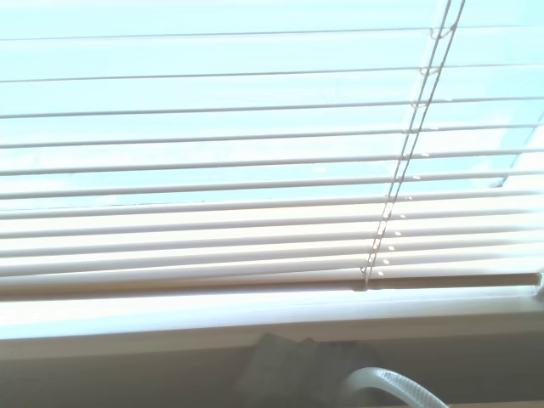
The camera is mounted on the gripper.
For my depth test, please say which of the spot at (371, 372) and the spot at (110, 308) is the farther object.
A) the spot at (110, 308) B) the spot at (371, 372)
A) the spot at (110, 308)

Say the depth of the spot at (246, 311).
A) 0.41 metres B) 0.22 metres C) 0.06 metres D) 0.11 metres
A) 0.41 metres

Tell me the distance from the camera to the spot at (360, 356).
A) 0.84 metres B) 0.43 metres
B) 0.43 metres

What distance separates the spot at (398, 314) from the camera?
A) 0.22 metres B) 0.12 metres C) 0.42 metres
C) 0.42 metres

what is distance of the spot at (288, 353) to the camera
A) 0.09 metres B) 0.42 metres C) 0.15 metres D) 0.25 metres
B) 0.42 metres

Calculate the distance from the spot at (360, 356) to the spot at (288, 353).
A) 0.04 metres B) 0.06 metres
B) 0.06 metres

